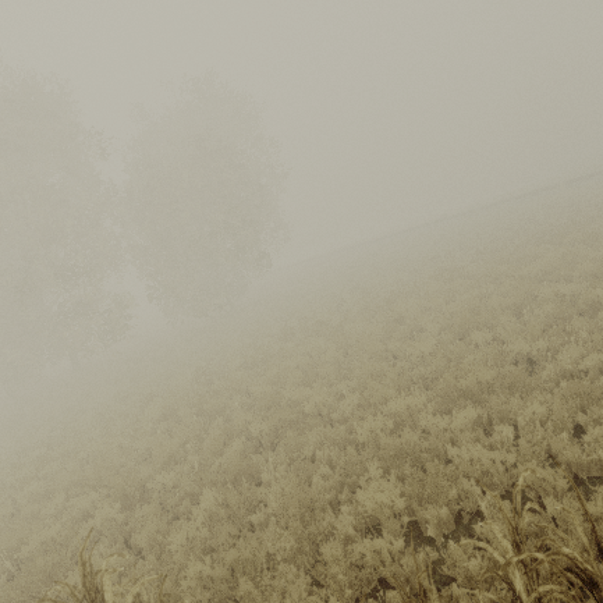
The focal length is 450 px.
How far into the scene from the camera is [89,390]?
20.2 metres

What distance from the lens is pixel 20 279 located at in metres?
21.4

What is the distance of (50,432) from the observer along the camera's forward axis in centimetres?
1611

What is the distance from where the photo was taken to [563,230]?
59.8 feet

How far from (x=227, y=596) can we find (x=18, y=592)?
133 inches

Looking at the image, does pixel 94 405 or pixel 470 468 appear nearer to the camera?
pixel 470 468

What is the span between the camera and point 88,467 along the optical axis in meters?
10.8

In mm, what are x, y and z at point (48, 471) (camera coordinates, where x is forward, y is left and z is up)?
(11524, 6325, -4222)

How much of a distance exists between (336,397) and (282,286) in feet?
95.9

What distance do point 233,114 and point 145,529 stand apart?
30.4m

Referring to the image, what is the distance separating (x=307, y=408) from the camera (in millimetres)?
9024

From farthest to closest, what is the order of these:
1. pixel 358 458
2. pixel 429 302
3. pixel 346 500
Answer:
pixel 429 302, pixel 358 458, pixel 346 500

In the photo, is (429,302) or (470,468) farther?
(429,302)

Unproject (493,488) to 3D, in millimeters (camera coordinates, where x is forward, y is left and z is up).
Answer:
(5742, -2453, -2360)

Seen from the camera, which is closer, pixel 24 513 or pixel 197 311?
pixel 24 513

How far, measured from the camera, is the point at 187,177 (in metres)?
25.3

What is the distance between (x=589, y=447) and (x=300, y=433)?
200 inches

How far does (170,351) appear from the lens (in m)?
21.8

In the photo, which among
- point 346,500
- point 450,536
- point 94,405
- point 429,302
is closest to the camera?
point 450,536

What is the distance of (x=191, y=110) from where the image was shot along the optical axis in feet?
108
